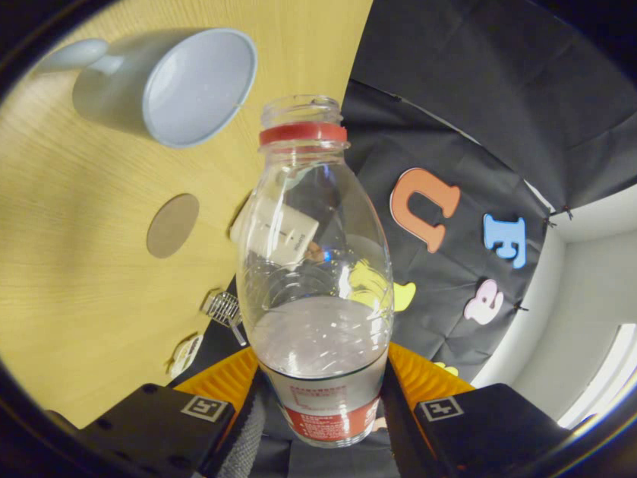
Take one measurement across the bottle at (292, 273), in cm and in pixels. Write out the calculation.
Physical span ≈ 6.0 cm
Edge pixels: (237, 279), (390, 264)
Span in the image = √((390 − 237)² + (279 − 264)²) = 154 px
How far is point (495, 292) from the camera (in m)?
1.041
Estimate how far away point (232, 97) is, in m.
0.109
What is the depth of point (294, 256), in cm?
8.3
